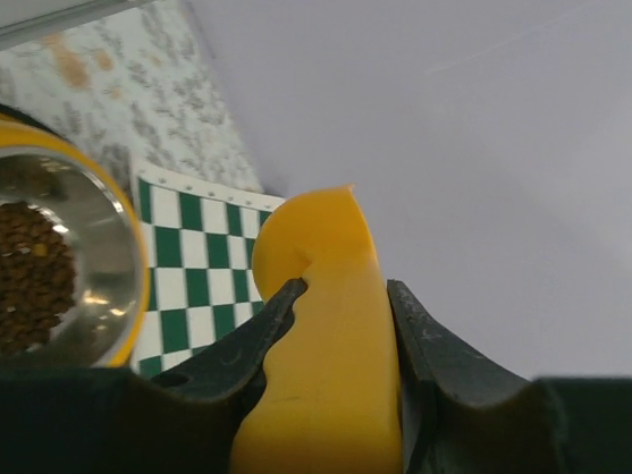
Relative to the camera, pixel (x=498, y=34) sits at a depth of 47 cm.
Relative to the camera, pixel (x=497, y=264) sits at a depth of 63 cm.
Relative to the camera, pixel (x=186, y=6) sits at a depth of 54 cm.
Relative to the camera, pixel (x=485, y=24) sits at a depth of 47 cm.
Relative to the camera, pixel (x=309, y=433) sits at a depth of 7 cm.
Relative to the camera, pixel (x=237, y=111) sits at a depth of 60 cm.
